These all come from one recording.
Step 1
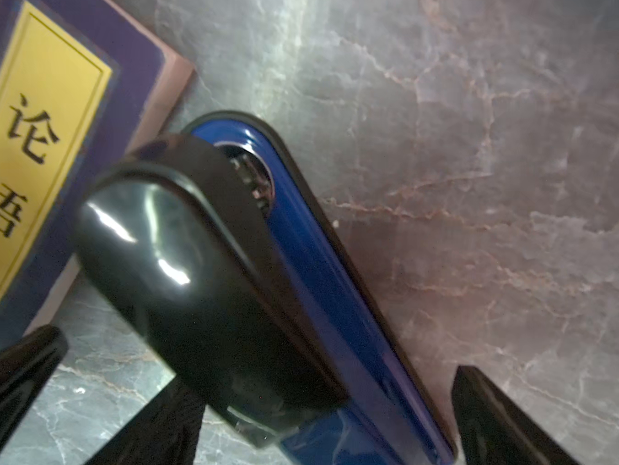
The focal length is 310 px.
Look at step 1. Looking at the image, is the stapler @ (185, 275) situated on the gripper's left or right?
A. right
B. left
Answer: B
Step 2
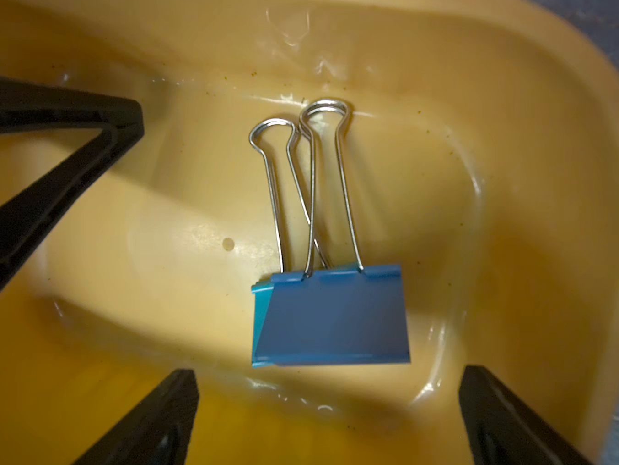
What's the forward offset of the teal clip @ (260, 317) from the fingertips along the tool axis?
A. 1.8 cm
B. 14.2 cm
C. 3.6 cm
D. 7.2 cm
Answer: C
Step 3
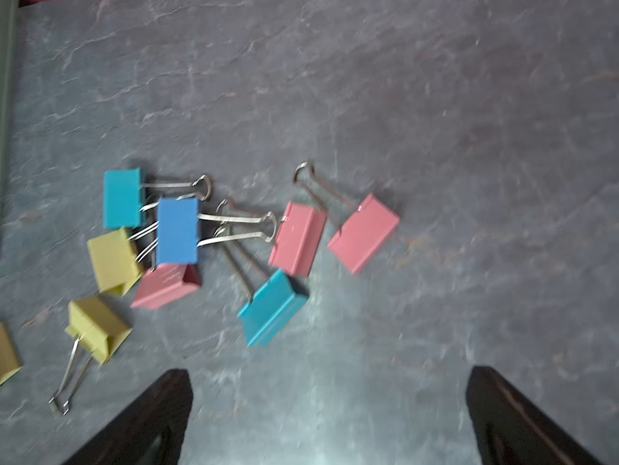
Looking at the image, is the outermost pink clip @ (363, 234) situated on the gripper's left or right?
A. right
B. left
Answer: A
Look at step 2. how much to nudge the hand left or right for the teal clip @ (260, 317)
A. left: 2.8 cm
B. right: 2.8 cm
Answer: A
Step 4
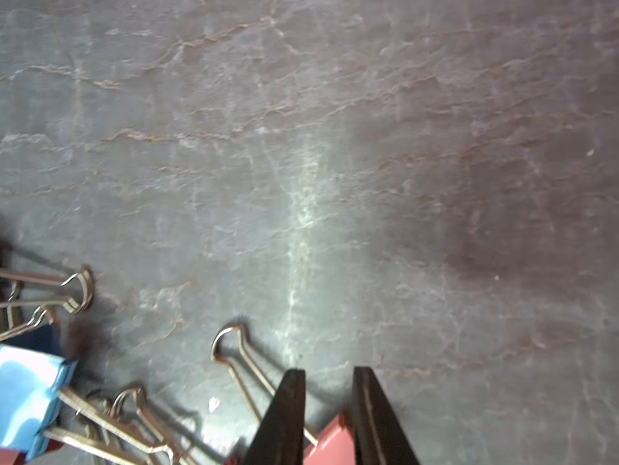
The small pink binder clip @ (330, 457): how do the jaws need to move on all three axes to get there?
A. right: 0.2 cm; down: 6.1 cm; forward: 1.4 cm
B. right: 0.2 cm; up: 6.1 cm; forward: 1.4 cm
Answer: A
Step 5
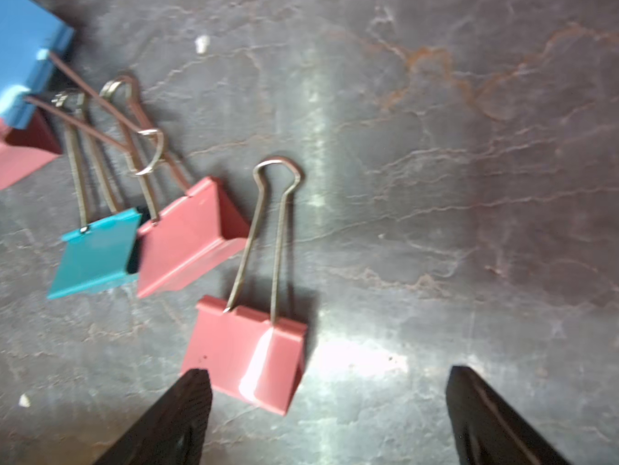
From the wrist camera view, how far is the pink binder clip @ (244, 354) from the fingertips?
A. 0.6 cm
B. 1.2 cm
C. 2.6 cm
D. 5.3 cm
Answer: D
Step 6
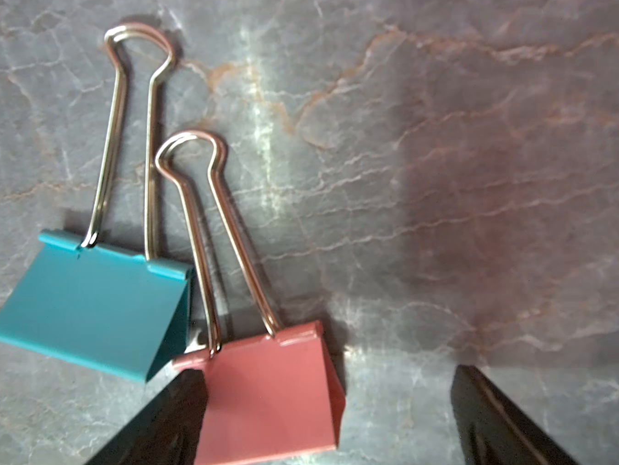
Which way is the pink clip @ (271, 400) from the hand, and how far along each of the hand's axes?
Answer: Left: 1.7 cm; down: 0.4 cm; back: 0.1 cm
